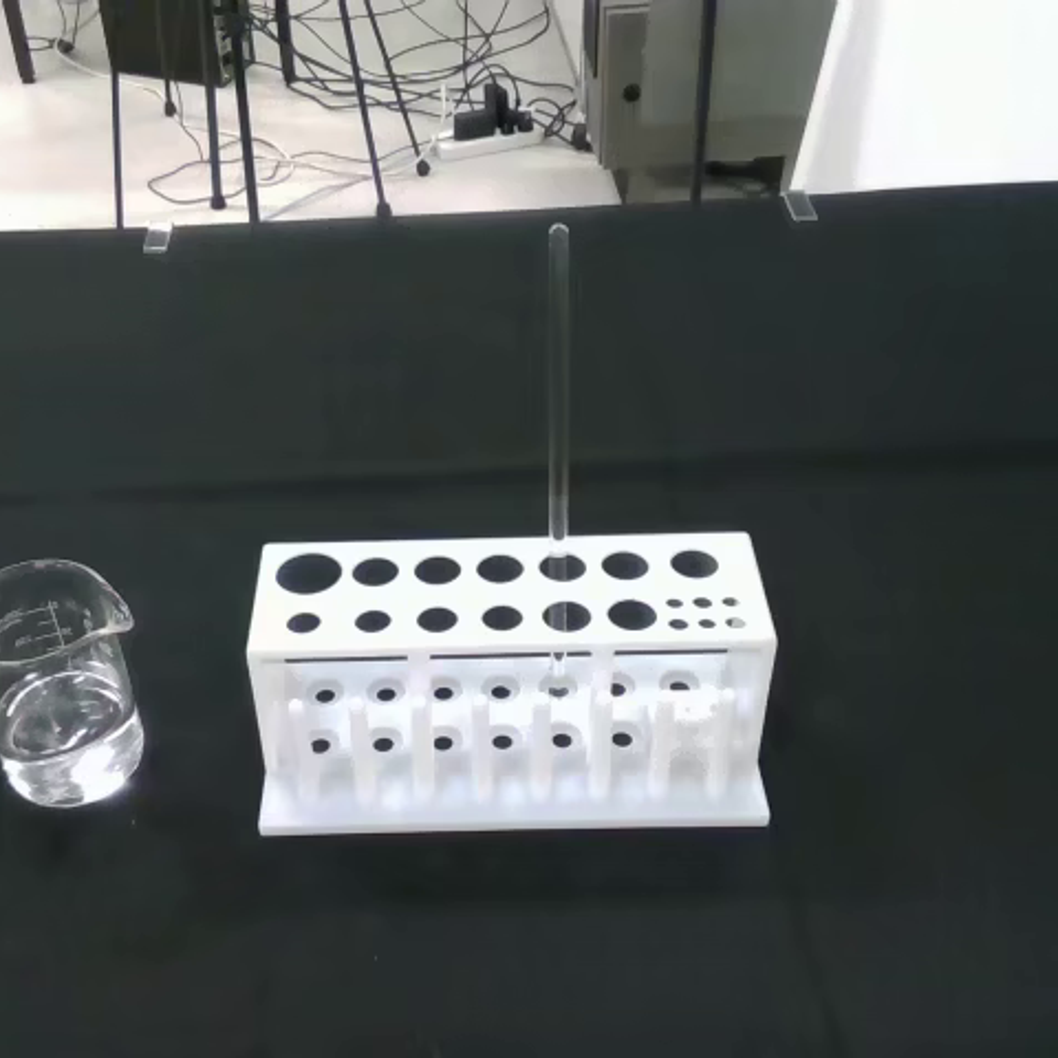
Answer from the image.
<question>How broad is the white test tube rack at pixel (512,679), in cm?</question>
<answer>13cm</answer>
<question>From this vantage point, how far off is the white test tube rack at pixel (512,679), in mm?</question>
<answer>607mm</answer>
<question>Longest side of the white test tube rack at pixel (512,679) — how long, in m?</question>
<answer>0.23m</answer>
